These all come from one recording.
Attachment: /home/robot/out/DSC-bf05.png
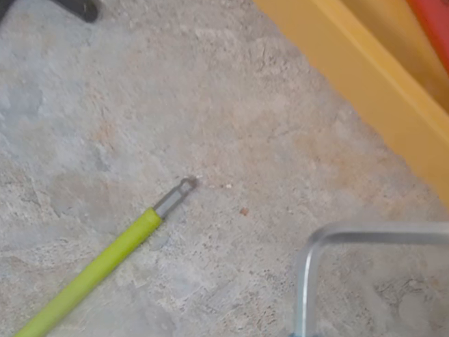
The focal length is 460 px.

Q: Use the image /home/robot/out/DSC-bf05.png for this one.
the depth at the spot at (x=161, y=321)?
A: 0.192 m.
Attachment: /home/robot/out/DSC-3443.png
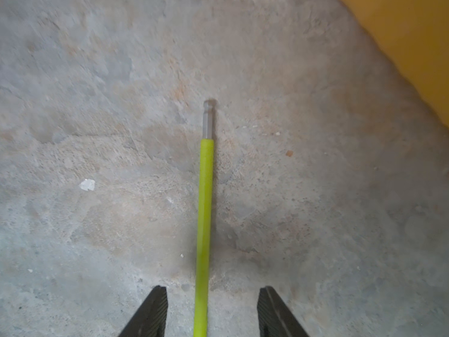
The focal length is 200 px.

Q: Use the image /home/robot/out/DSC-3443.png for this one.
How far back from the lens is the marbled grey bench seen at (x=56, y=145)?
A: 0.115 m.
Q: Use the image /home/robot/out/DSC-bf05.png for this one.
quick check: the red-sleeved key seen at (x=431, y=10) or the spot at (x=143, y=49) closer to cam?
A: The red-sleeved key seen at (x=431, y=10).
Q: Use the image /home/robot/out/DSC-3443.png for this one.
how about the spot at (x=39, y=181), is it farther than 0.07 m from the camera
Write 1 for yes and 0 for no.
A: 1
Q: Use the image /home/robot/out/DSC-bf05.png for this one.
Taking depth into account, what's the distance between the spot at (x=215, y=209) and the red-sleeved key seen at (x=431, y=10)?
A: 0.119 m.
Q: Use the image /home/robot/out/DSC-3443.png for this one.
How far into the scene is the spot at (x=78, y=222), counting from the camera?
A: 0.119 m.
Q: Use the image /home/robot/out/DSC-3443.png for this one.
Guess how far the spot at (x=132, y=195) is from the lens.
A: 0.118 m.
